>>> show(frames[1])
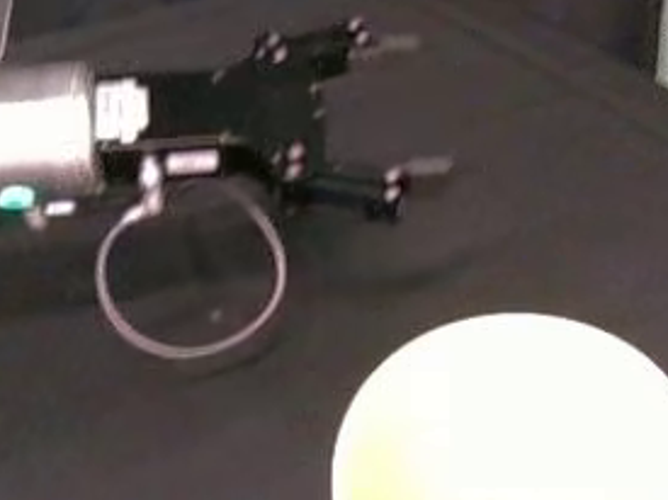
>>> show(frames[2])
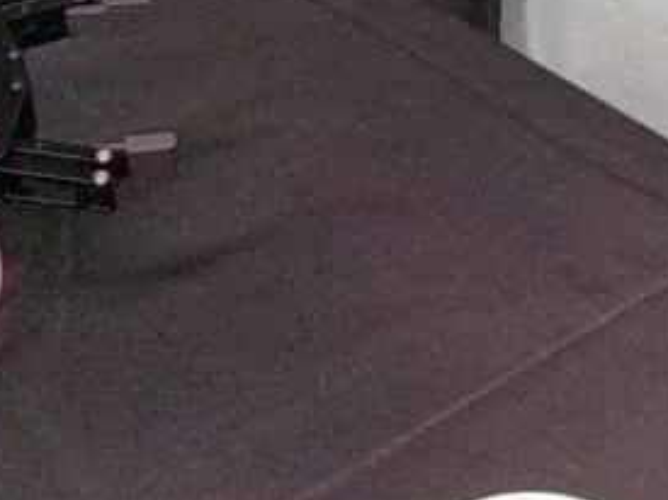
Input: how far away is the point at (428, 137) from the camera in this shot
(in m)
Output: 0.528
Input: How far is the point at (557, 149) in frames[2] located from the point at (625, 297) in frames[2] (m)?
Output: 0.122
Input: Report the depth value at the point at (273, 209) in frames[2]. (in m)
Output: 0.489
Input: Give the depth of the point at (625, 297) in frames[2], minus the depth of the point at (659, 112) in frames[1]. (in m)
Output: -0.211
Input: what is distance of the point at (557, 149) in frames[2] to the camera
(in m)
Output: 0.508
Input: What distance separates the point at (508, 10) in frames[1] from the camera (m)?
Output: 0.780
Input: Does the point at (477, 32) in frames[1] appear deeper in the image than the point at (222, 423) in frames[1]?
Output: Yes
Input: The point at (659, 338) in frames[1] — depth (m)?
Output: 0.445
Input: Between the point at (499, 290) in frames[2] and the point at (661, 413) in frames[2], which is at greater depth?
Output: point at (499, 290) in frames[2]
